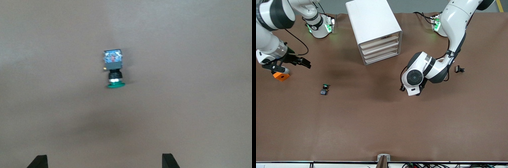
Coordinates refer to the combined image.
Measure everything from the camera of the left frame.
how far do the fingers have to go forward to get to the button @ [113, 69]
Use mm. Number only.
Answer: 239
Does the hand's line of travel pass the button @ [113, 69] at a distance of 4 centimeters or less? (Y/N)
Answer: N
